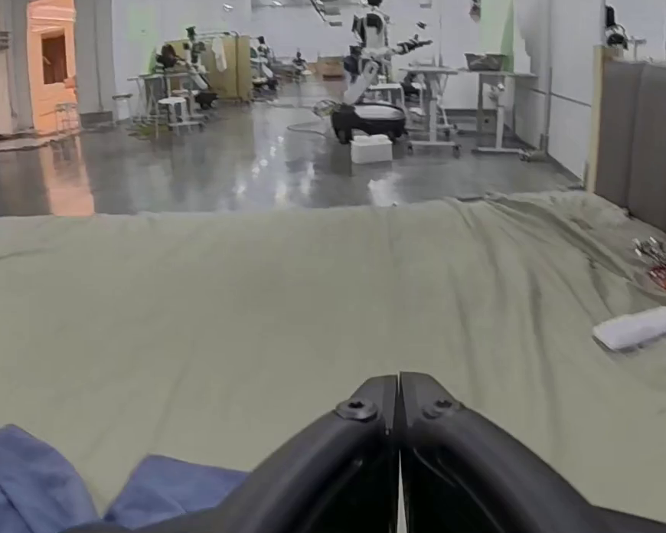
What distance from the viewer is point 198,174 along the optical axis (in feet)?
11.096

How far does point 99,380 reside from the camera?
1.570 ft

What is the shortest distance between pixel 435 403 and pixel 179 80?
6572 mm

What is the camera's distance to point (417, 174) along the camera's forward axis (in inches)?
118.85

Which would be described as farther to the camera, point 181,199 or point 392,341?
point 181,199

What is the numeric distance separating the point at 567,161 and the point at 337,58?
4.675 m

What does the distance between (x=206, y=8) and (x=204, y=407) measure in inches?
295.87

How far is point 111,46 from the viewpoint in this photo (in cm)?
550.3

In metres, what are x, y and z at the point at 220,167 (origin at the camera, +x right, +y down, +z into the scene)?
(-0.976, -0.809, 3.581)

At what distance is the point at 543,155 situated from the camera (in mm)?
3125

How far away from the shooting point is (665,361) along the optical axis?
1.366 feet

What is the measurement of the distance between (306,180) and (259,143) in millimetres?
1469

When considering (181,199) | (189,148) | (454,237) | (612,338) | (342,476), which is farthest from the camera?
(189,148)

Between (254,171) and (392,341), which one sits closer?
(392,341)

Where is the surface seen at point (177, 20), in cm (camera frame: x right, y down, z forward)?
(-277.6, -395.3, 628.1)

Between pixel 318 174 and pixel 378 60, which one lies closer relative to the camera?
pixel 318 174

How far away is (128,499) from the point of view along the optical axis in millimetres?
334

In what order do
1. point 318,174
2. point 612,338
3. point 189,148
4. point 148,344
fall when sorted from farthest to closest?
point 189,148
point 318,174
point 148,344
point 612,338

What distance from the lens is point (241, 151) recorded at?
4047 mm

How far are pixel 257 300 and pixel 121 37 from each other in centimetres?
682.4

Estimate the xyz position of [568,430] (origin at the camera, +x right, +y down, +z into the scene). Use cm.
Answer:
(22.0, 17.0, 36.8)

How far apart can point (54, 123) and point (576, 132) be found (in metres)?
7.123

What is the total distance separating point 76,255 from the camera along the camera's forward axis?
80.5 cm
